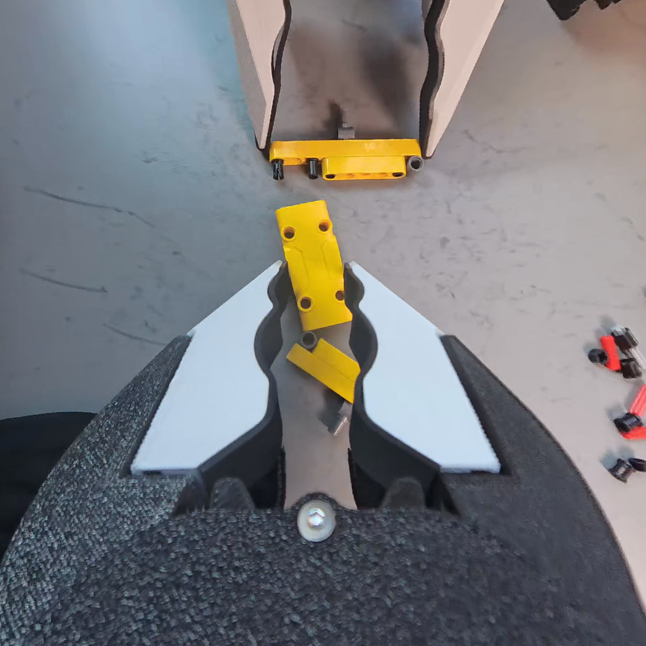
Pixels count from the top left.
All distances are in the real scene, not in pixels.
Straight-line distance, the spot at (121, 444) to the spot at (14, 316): 127mm.
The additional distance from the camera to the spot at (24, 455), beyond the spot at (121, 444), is 63mm.
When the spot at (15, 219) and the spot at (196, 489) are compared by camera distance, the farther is the spot at (15, 219).
